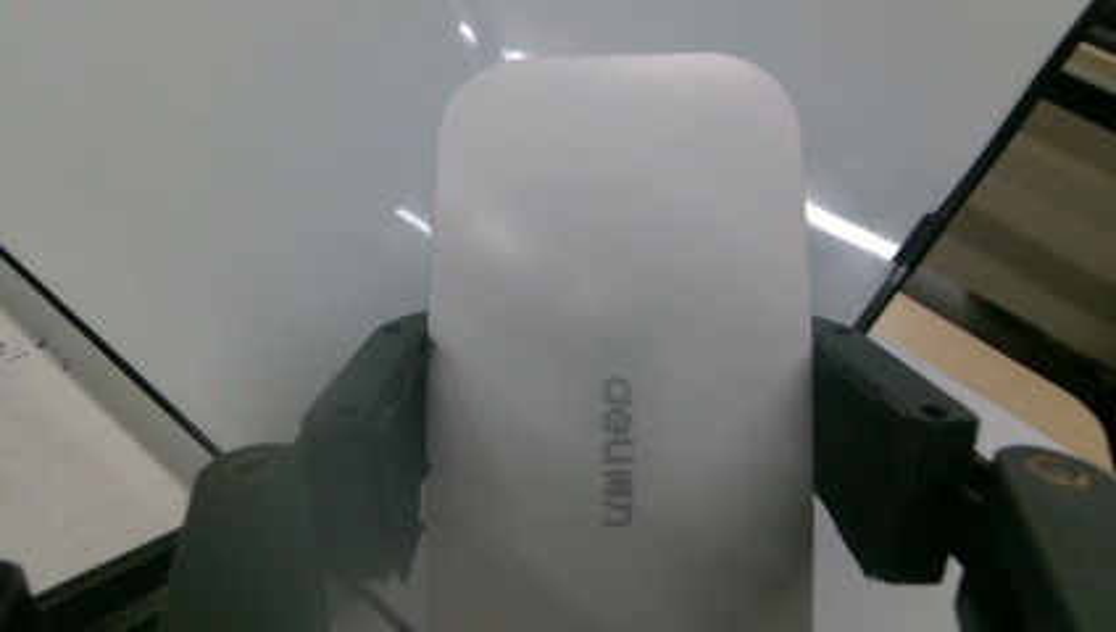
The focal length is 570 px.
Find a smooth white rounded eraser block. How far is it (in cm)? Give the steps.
Pixel: (622, 483)
Edges: (435, 343), (809, 343)
Apparent size = 809 − 435 = 374 px
Actual size ≈ 5.7 cm
Distance = focal length × actual size / apparent size = 570 × 5.7 / 374 = 8.7 cm
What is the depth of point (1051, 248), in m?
1.224
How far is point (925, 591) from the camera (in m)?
0.222
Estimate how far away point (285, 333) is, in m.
0.152
